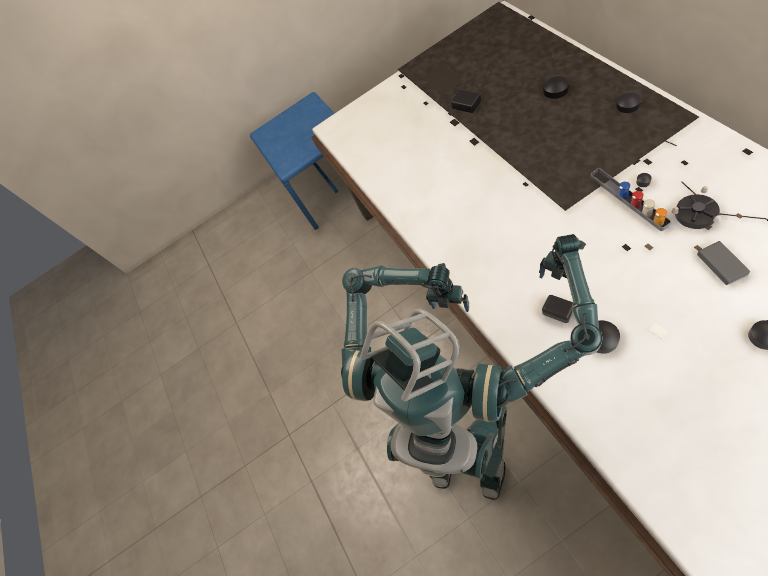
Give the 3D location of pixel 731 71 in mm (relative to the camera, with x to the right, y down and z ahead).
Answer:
(1785, -1112, 2608)

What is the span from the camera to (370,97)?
295.4cm

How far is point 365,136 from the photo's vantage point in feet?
9.207

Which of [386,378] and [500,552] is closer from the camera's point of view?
[386,378]

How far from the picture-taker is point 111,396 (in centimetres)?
337.9

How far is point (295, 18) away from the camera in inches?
127.57

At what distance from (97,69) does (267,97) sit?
103.8 centimetres

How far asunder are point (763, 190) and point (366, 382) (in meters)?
1.738

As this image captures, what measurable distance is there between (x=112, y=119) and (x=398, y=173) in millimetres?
1853

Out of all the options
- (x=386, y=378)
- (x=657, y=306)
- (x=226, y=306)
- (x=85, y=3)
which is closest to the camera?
(x=386, y=378)

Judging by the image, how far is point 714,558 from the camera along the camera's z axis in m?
1.499

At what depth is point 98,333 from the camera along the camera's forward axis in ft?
12.118

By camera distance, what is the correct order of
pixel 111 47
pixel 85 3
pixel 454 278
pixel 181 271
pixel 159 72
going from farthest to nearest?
1. pixel 181 271
2. pixel 159 72
3. pixel 111 47
4. pixel 85 3
5. pixel 454 278

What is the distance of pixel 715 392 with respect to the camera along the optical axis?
5.606ft

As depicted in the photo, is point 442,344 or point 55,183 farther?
point 55,183

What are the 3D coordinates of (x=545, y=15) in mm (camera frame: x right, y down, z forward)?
(1150, -1941, 3615)

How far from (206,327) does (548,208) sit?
2.347m

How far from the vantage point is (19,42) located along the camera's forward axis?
8.576 feet

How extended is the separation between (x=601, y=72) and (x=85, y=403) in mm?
3709

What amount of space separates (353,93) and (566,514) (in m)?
3.119

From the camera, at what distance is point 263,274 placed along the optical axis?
11.537ft

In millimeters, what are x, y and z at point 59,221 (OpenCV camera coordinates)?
(-2150, -441, 3364)

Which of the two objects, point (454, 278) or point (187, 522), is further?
point (187, 522)
